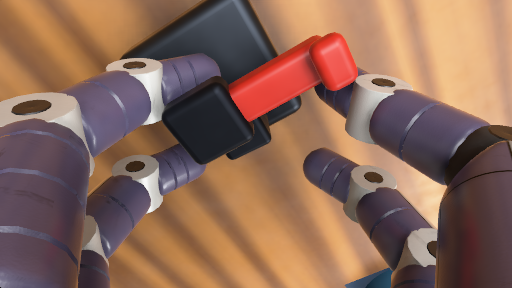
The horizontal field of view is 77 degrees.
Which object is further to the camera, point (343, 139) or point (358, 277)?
point (358, 277)

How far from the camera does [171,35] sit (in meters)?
0.186

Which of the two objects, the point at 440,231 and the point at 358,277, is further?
the point at 358,277

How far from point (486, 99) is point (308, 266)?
0.231 m

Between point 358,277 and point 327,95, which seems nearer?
point 327,95

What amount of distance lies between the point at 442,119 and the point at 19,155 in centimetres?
13.6

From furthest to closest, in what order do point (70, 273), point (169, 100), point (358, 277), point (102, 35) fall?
point (358, 277) > point (102, 35) > point (169, 100) > point (70, 273)

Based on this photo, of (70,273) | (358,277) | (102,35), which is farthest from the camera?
(358,277)

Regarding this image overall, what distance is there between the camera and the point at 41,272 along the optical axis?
6.2 centimetres

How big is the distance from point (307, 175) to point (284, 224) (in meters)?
0.122

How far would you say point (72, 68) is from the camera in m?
0.227

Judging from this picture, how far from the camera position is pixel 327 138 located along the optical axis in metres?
0.268

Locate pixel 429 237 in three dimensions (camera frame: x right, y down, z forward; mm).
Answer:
(79, 42, 146)

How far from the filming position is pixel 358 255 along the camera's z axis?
346mm

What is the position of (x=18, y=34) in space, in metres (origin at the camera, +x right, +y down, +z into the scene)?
(-0.157, -0.073, 0.213)

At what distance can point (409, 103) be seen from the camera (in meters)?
0.131

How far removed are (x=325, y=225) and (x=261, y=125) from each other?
17.8 cm

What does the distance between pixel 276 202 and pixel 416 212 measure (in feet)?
0.504

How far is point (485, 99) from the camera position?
25.8 cm

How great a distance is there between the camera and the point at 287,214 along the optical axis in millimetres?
310

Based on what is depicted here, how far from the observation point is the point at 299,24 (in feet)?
0.723

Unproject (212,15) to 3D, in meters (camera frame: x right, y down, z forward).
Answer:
(-0.025, -0.072, 0.181)

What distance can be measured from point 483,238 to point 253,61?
15.3 cm
